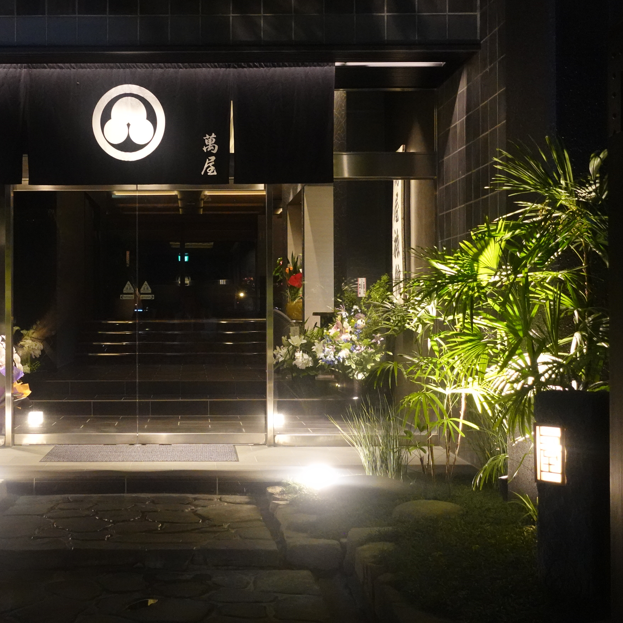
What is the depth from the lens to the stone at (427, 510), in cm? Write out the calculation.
Edges: (392, 515), (462, 507)
Real size across the line of sight ~ 39.1 cm
Size in the image = sqrt((462 - 392)**2 + (515 - 507)**2) = 70 px
Focal length ~ 1050 px
Depth = focal length * real size / size in the image = 1050 * 39.1 / 70 = 586.5 cm
